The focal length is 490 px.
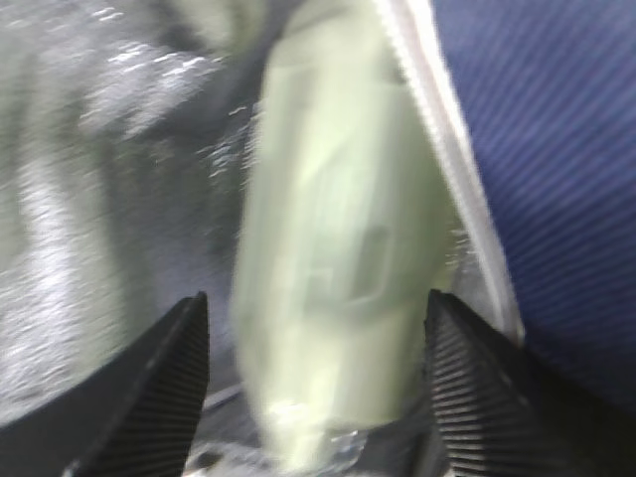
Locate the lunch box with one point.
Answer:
(338,249)

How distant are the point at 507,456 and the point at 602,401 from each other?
0.02 meters

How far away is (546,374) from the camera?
3.21 inches

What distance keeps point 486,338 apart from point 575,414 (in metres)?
0.02

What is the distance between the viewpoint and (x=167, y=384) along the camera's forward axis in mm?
90

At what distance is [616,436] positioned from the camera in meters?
0.06

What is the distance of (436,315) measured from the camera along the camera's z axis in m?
0.11

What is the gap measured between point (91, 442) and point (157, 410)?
23 mm

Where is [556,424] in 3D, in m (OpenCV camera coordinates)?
(0.032, 0.028, 0.066)

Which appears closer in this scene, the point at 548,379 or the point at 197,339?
the point at 548,379

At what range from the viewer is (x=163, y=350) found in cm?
9.0

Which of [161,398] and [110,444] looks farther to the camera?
[161,398]

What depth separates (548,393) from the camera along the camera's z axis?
7.5 cm

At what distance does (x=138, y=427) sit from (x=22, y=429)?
0.02 meters

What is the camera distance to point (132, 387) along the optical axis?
0.256 ft

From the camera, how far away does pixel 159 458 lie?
8.7 centimetres

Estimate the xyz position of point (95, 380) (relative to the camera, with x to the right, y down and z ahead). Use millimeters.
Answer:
(-37, 26, 80)
